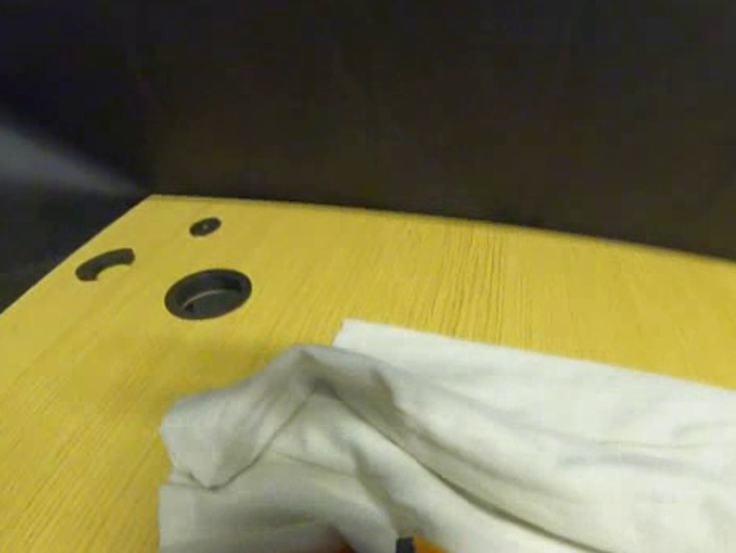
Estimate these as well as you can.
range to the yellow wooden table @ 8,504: 16.2 centimeters.
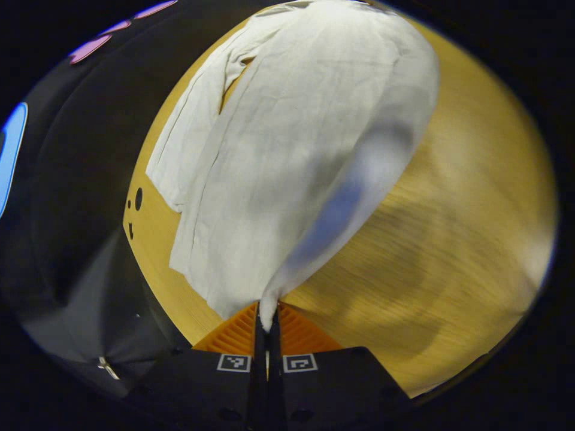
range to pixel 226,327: 9.3 centimeters.
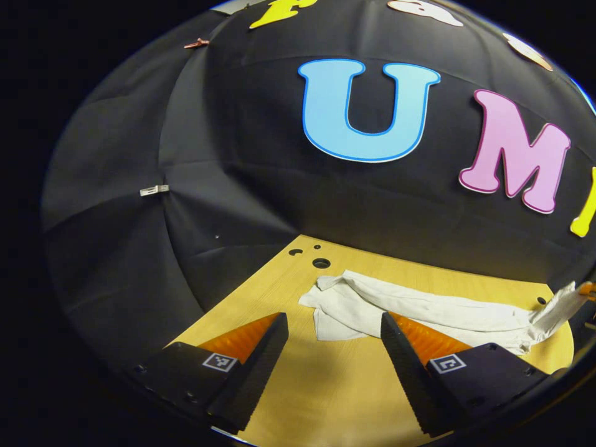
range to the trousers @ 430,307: 37.7 centimeters.
